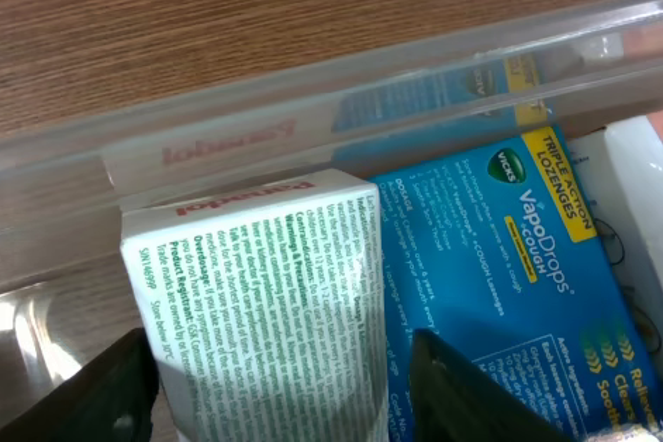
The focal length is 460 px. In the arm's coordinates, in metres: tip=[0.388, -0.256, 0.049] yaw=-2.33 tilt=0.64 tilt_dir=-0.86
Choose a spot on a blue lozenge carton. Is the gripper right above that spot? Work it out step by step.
Blue lozenge carton: at (497, 270)
Where the gripper would land: (283, 350)
Offset right in the picture ≈ 0.060 m
Offset up in the picture ≈ 0.017 m
Picture right, in the arm's axes = (cos(yaw), sin(yaw)) = (cos(-2.33), sin(-2.33)) = (-0.688, -0.725)
Picture up, in the arm's axes = (-sin(yaw), cos(yaw)) = (0.725, -0.688)
Move = offset right · picture right + offset up · picture up = 0.060 · (-0.688, -0.725) + 0.017 · (0.725, -0.688) = (-0.029, -0.055) m
Goal = tip + move = (0.388, -0.256) + (-0.029, -0.055) = (0.359, -0.311) m
Length of the move = √((-0.029)² + (-0.055)²) = 0.062 m
Lined up (within 0.02 m)? 0.062 ≥ 0.02, so no
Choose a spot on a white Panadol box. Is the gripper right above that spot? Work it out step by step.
White Panadol box: at (255, 266)
Where the gripper would land: (283, 350)
Offset right in the picture ≈ -0.006 m
Offset up in the picture ≈ 0.016 m
Picture right, in the arm's axes = (cos(yaw), sin(yaw)) = (cos(-2.33), sin(-2.33)) = (-0.688, -0.725)
Picture up, in the arm's axes = (-sin(yaw), cos(yaw)) = (0.725, -0.688)
Move = offset right · picture right + offset up · picture up = -0.006 · (-0.688, -0.725) + 0.016 · (0.725, -0.688) = (0.016, -0.007) m
Goal = tip + move = (0.388, -0.256) + (0.016, -0.007) = (0.404, -0.263) m
Length of the move = √(0.016² + (-0.007)²) = 0.017 m
Lined up (within 0.02 m)? 0.017 < 0.02, so yes
